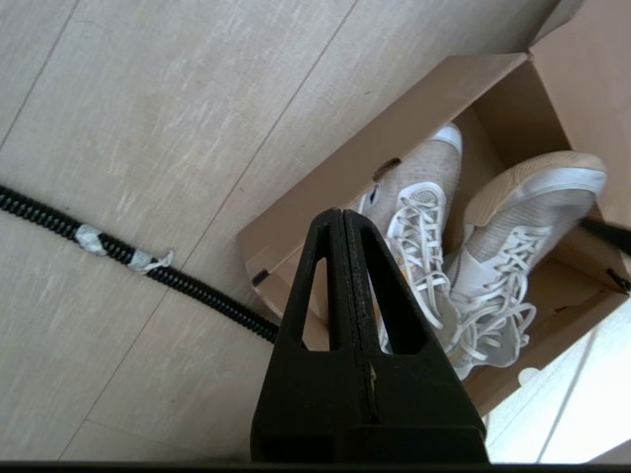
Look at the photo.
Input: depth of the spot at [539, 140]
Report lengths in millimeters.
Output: 461 millimeters
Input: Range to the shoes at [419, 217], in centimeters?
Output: 46.3 centimeters
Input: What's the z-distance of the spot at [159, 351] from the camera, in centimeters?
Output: 50.5 centimeters
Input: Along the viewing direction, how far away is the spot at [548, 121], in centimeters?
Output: 42.8 centimeters
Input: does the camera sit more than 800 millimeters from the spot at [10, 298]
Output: Nope
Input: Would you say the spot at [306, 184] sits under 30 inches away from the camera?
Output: Yep
